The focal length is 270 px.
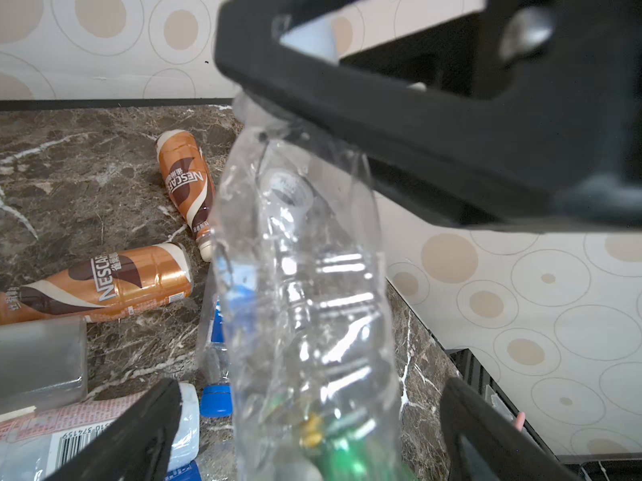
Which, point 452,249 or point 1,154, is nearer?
point 1,154

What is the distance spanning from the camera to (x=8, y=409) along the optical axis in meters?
0.163

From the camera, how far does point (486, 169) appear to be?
4.5cm

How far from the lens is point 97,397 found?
224 mm

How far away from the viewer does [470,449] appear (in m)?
0.080

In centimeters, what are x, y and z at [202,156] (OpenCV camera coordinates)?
(-16.2, -10.7, 35.7)

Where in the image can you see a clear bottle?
[302,271]

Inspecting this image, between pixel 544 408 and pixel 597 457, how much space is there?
0.116 m

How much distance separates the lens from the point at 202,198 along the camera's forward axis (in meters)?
0.335

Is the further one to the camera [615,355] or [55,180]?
[615,355]

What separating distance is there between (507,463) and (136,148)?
46.7 cm

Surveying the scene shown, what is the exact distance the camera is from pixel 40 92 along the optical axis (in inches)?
13.40

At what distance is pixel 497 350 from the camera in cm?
57.9

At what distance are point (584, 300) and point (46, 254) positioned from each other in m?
0.751

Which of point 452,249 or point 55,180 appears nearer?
point 55,180

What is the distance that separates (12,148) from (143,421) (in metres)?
0.384

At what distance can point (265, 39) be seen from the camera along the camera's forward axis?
2.37 inches

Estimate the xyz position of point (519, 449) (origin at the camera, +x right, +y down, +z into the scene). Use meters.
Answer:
(0.046, 0.045, 0.064)
